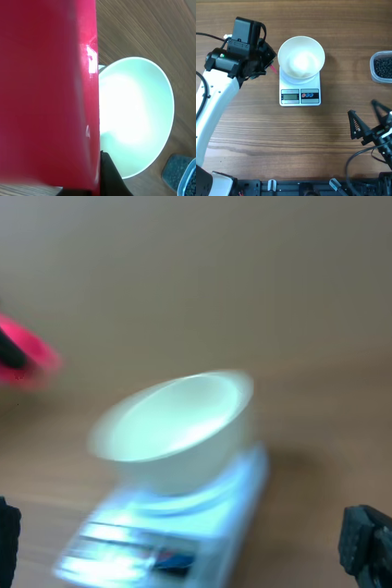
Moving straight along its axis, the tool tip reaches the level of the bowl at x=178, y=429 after 12.3 inches.
